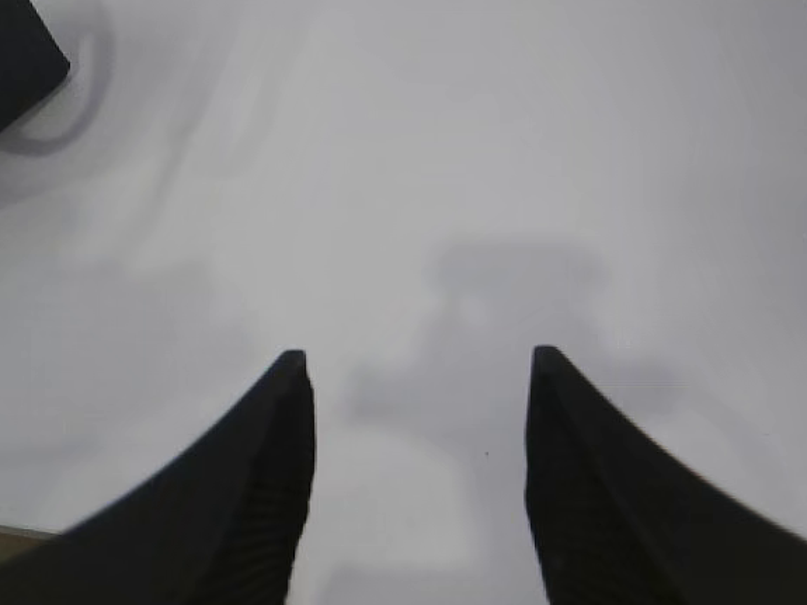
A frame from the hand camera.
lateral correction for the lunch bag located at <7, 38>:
left
